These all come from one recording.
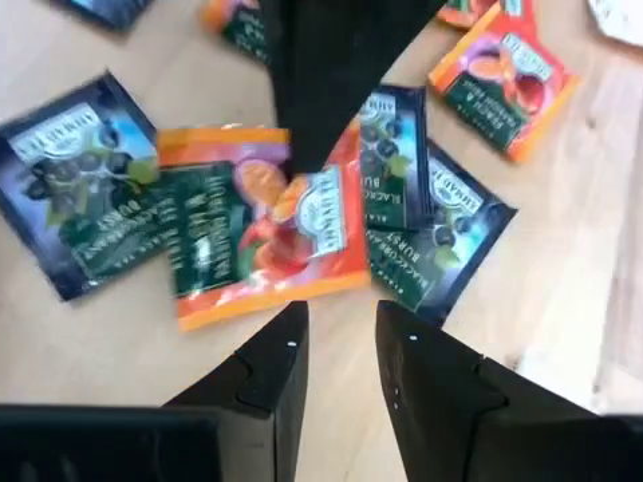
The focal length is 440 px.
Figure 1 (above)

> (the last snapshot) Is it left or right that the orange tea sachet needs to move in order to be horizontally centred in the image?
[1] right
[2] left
2
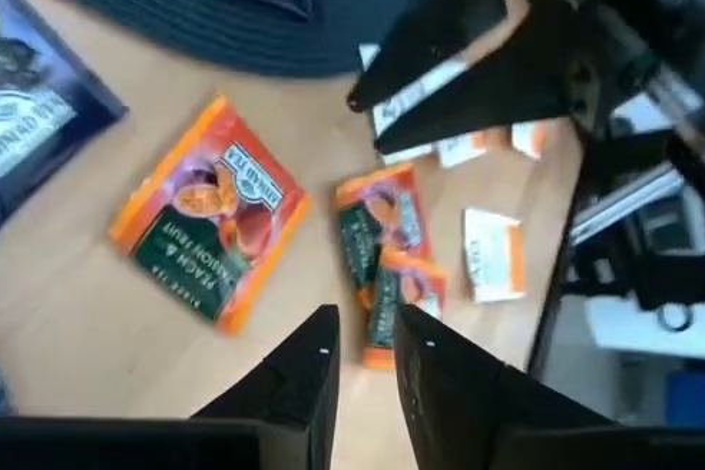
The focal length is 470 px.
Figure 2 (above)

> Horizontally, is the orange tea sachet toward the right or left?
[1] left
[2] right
1
